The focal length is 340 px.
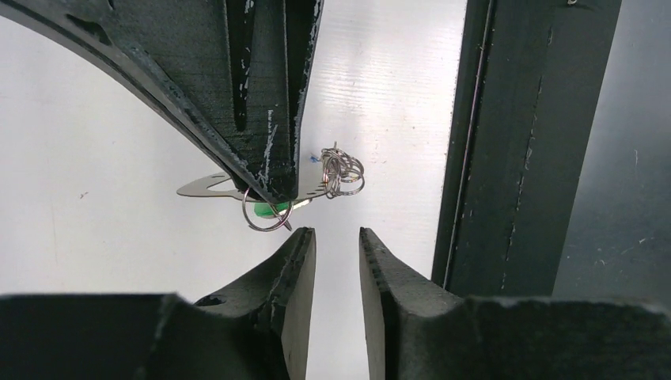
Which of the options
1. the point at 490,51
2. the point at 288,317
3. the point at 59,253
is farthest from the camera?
the point at 59,253

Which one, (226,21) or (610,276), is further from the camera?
(610,276)

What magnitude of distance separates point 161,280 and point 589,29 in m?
0.557

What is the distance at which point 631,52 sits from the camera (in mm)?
365

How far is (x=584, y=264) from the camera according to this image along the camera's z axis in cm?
41.2

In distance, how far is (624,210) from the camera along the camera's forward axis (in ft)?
1.312

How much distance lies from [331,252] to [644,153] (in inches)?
14.83

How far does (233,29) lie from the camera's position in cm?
10.1

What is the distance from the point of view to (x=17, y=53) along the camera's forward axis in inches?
14.13

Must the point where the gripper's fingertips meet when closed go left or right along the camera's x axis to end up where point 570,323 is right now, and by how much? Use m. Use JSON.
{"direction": "right", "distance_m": 0.023}

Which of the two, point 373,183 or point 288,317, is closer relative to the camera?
point 288,317

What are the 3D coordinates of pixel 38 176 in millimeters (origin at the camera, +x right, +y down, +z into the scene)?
(-343, -18, 385)

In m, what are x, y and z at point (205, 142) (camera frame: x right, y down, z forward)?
(-0.042, -0.016, 0.106)

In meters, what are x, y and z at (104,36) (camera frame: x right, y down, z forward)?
(-0.052, -0.035, 0.076)

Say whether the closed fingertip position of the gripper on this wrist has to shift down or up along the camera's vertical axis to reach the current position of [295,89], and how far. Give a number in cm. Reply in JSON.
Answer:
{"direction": "up", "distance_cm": 5.5}

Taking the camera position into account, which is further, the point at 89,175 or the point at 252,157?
the point at 89,175

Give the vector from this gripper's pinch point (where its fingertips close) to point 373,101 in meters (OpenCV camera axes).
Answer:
(0.038, -0.117, 0.222)

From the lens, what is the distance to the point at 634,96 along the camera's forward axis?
1.229 feet

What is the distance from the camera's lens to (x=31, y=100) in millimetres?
368

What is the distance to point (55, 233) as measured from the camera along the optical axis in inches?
15.69

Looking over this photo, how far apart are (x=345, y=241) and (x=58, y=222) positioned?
13.24 inches

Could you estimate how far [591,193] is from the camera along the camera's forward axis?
395 millimetres

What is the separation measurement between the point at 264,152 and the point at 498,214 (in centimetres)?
35.1

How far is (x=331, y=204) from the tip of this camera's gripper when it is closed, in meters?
0.246

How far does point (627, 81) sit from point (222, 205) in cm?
47.0

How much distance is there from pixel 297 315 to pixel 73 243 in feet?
1.420

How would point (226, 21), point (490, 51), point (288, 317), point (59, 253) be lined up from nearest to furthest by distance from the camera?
1. point (288, 317)
2. point (226, 21)
3. point (490, 51)
4. point (59, 253)
